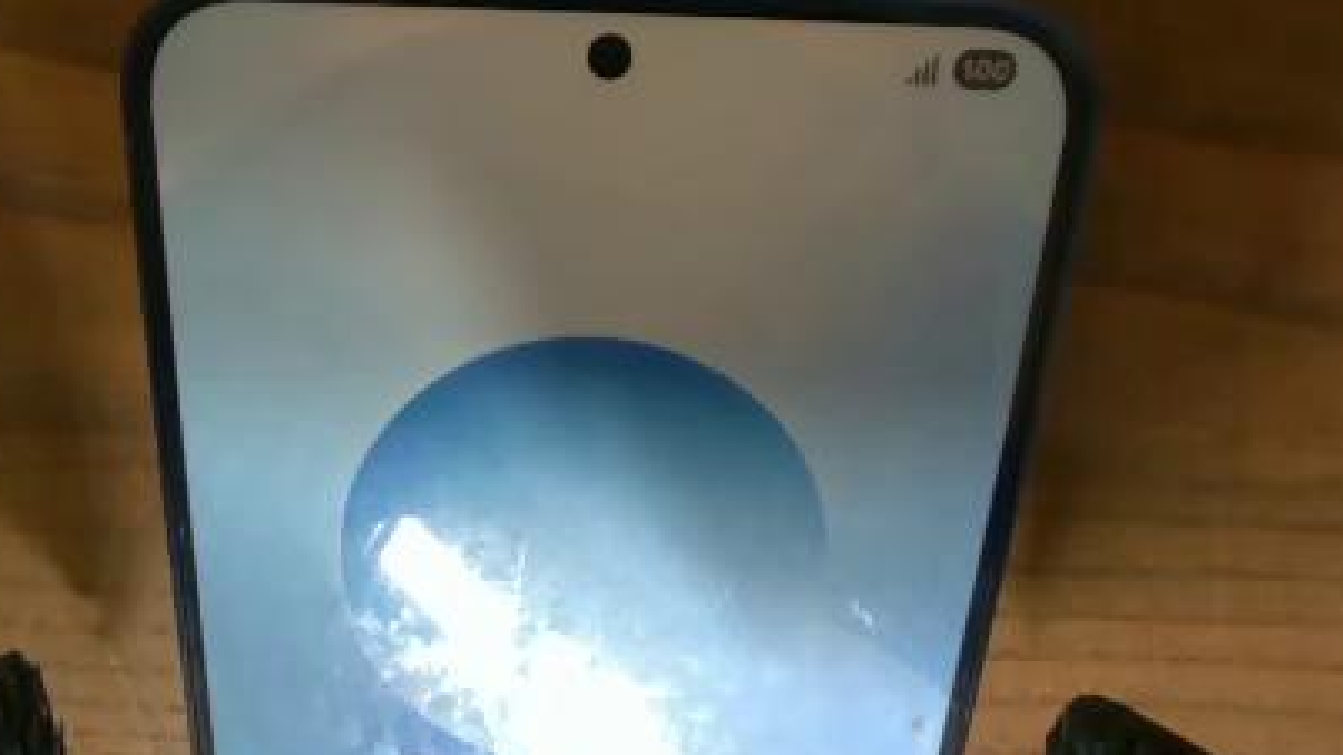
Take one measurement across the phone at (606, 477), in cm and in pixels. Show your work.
Physical size ≈ 7.5 cm
Edges: (165, 477), (1017, 477)
Size in the image = 1017 - 165 = 852 px
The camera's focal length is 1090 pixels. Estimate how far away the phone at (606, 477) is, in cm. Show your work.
Distance = focal length * physical size / size in the image = 1090 * 7.5 / 852 = 9.6 cm
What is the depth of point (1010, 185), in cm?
8.6
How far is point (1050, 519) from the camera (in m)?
0.106
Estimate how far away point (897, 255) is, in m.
0.088
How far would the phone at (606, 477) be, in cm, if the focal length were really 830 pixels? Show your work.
Distance = focal length * physical size / size in the image = 830 * 7.5 / 852 = 7.3 cm
